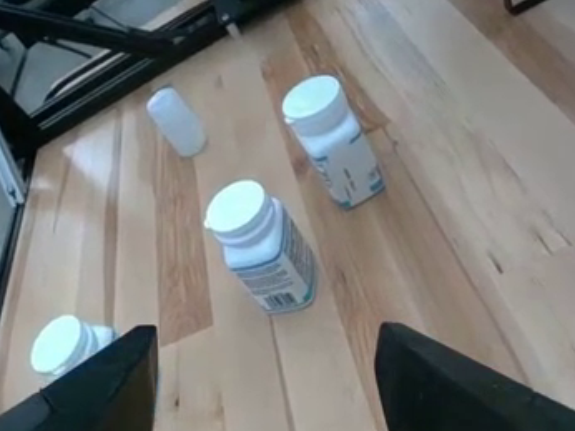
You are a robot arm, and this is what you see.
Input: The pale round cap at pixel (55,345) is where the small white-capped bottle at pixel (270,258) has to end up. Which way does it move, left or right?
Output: left
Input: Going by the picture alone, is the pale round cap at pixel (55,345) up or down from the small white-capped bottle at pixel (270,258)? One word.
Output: down
